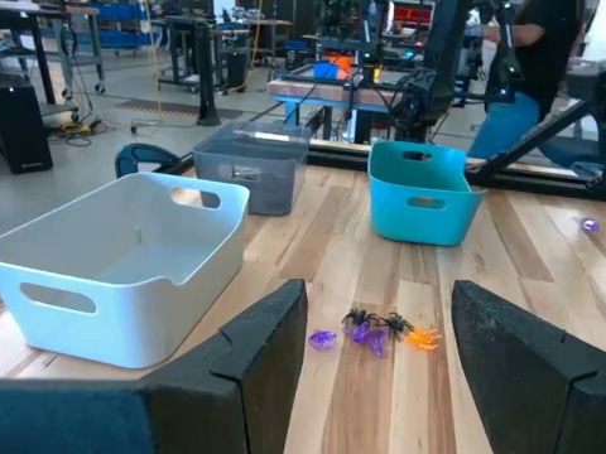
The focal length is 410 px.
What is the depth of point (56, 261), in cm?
34.6
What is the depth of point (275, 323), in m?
0.077
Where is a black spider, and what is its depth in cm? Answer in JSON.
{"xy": [395, 322], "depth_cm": 37.3}
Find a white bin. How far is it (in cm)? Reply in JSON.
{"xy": [111, 271], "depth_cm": 40.6}
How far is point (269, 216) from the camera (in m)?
0.556
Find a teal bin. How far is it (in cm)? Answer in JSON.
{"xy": [442, 208], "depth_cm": 48.9}
